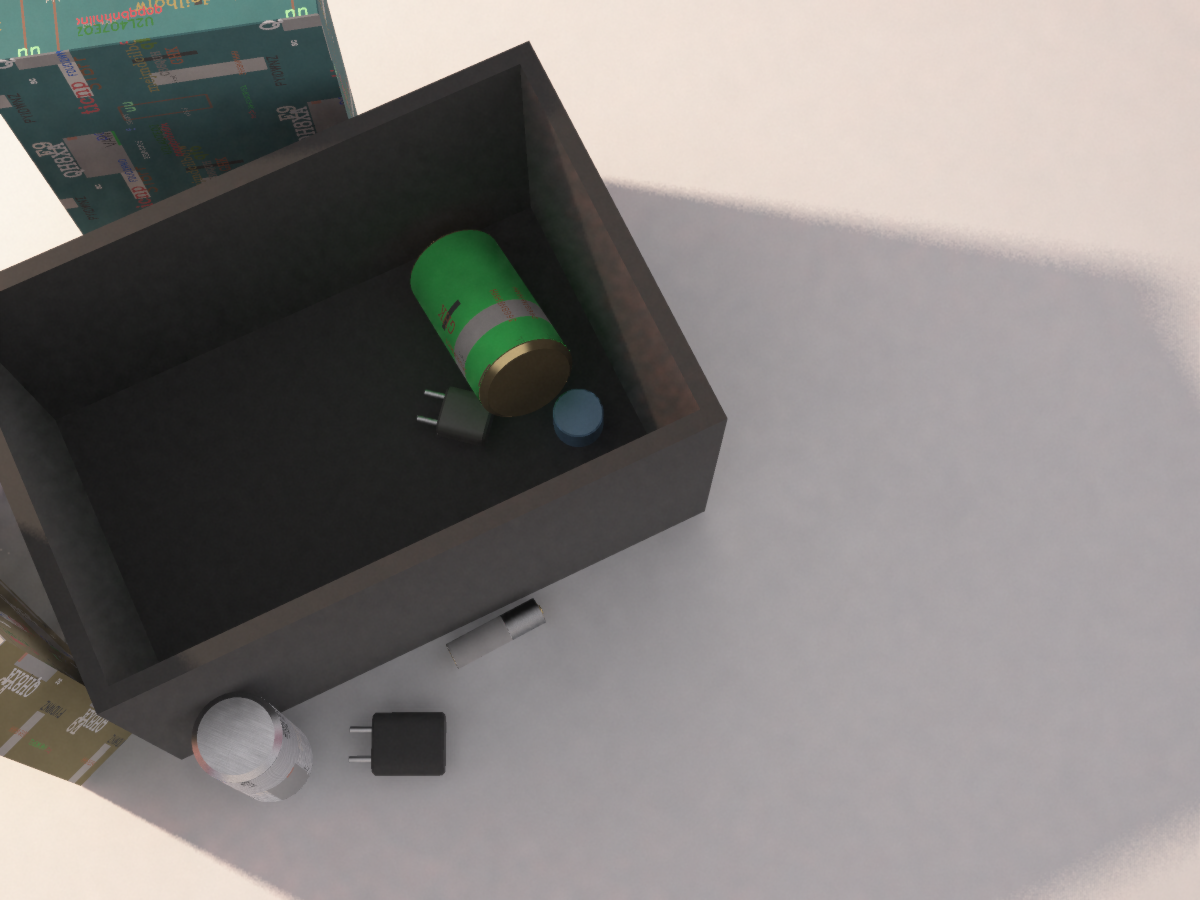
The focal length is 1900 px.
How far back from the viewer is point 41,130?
1.134 m

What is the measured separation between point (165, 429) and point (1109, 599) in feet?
2.112

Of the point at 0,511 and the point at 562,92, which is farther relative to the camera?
the point at 562,92

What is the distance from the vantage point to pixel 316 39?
108.4cm

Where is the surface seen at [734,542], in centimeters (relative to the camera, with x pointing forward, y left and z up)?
(127.3, -9.0, -6.2)

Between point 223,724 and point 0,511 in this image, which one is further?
point 0,511

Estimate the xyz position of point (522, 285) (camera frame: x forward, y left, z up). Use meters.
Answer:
(1.247, 0.051, 0.108)

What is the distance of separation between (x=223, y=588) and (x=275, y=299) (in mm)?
196

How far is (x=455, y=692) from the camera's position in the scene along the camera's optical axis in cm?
124.5

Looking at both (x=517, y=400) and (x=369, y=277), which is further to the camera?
(x=369, y=277)

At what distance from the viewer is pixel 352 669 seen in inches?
48.04

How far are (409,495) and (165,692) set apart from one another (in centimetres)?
27.7

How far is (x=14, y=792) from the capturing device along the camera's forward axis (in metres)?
1.226

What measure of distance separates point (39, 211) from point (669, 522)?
0.495m

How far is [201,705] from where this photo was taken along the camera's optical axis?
1115 millimetres

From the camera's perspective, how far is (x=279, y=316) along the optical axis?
1.305 metres

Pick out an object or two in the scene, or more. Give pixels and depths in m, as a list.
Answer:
- battery [496, 633]: 1.237 m

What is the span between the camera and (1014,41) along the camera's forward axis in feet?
4.505
